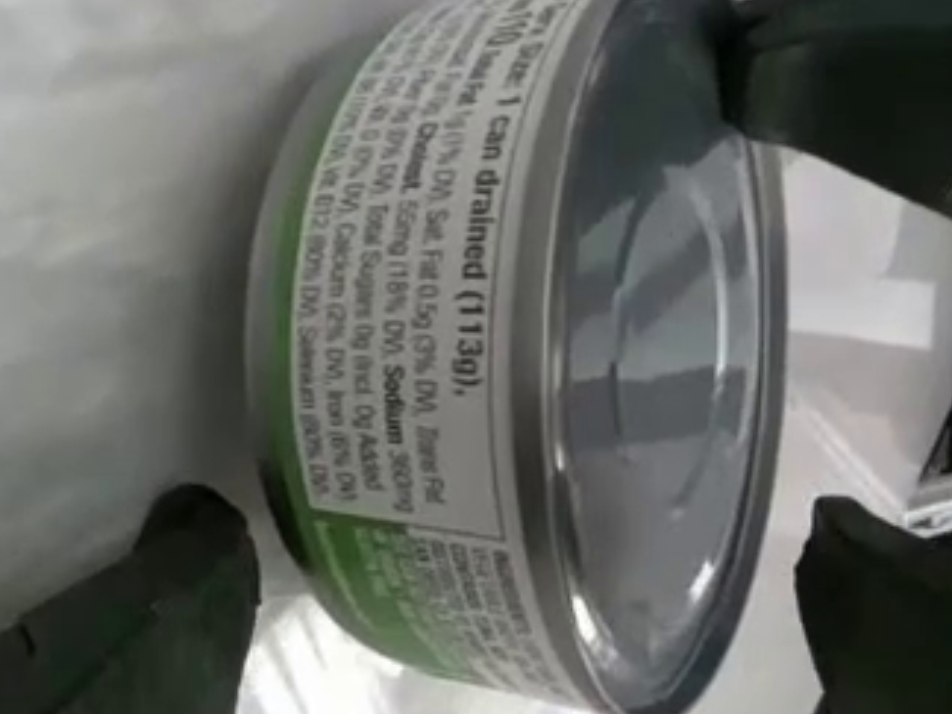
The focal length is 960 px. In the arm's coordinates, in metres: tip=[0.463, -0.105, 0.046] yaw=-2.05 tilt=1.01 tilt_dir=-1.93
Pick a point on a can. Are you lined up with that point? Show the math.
Can: at (521, 257)
Going straight down, the gripper lands at: (522, 552)
Error right in the image: about -0.014 m
Error up in the image: about 0.036 m
Image right, in the arm's axes = (cos(yaw), sin(yaw)) = (cos(-2.05), sin(-2.05)) = (-0.461, -0.887)
Image up, in the arm's axes = (-sin(yaw), cos(yaw)) = (0.887, -0.461)
Move = error right * image right + error up * image up = -0.014 * (-0.461, -0.887) + 0.036 * (0.887, -0.461) = (0.038, -0.004) m
New position = tip + move = (0.463, -0.105) + (0.038, -0.004) = (0.501, -0.109) m
Length of the move = sqrt(0.038^2 + (-0.004)^2) = 0.038 m
Lined up (within 0.02 m)? 0.038 >= 0.02, so no
